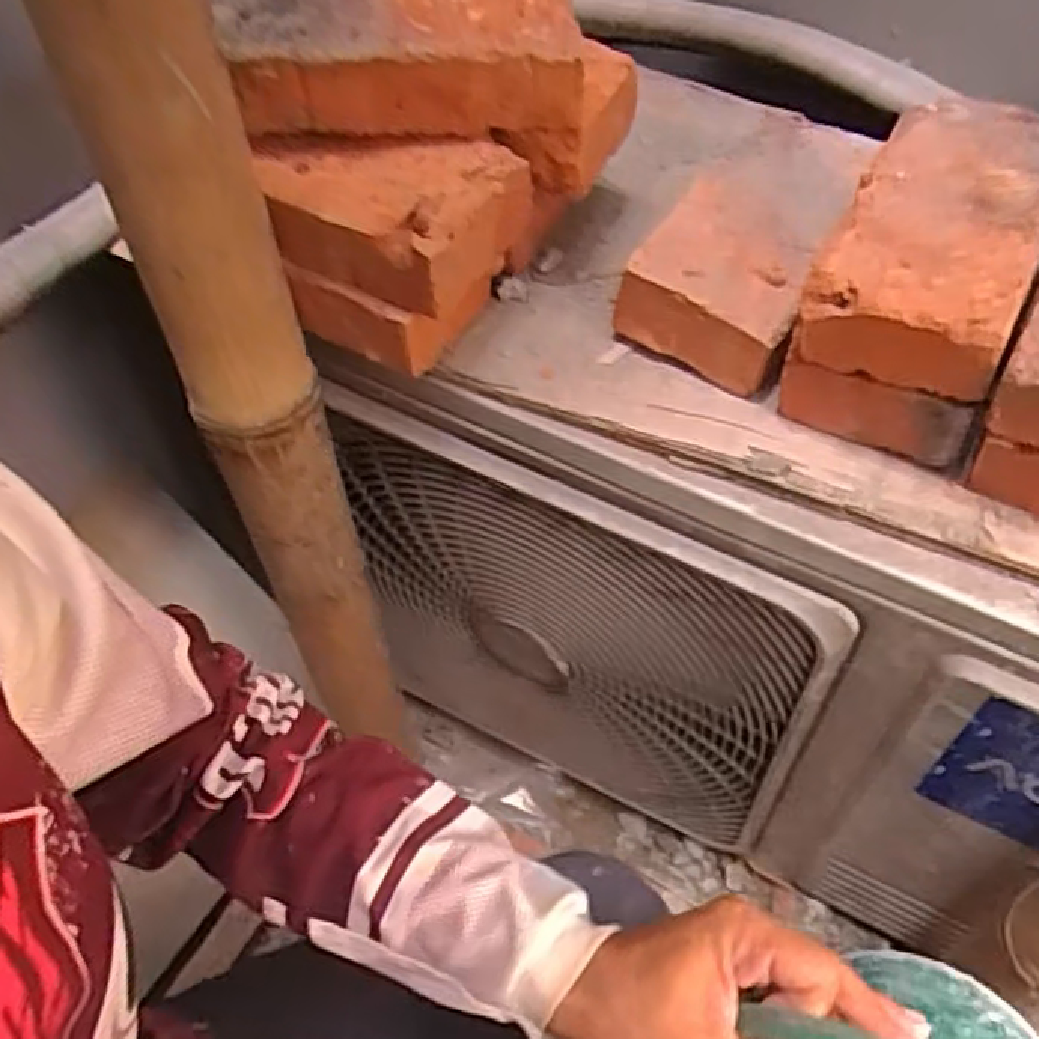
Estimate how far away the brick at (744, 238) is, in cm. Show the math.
Endpoints: (802, 119), (687, 370)
Real size ~ 16.9 cm
Apparent size = sqrt((802 - 687)**2 + (370 - 119)**2) = 276 px
Focal length ~ 940 px
Distance from the camera = focal length * real size / apparent size = 940 * 16.9 / 276 = 57.6 cm
